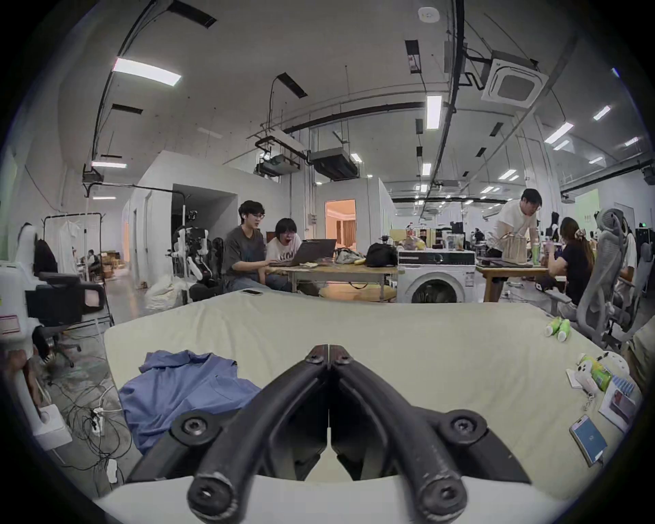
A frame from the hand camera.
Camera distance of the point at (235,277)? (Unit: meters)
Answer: 1.601 m
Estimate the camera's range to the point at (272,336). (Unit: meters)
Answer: 0.669 m
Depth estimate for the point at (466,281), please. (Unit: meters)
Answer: 1.152 m
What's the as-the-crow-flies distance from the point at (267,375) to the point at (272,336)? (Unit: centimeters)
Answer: 23.4 cm
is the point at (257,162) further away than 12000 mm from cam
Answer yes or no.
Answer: No
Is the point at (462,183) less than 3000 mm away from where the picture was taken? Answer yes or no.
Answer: No
